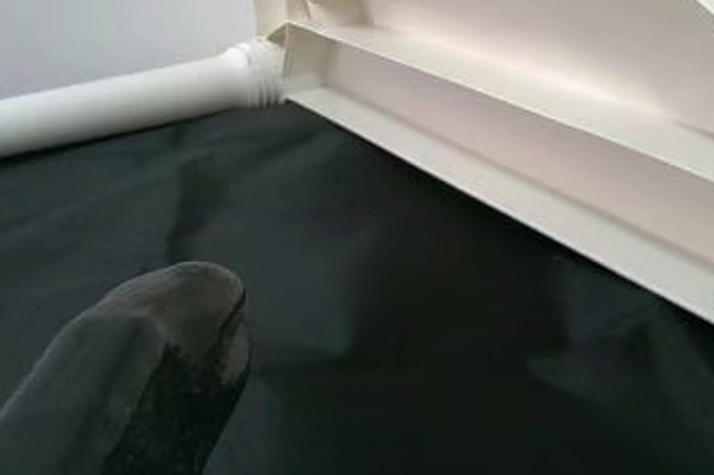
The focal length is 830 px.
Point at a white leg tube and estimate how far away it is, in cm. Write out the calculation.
Pixel: (242, 77)
Endpoints: (24, 95), (35, 148)
Apparent size = sqrt((35 - 24)^2 + (148 - 95)^2) = 54 px
Real size ≈ 3.3 cm
Distance from the camera = focal length * real size / apparent size = 830 * 3.3 / 54 = 50.7 cm
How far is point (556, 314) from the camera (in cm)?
32.8
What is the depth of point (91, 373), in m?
0.07
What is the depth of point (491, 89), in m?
0.40
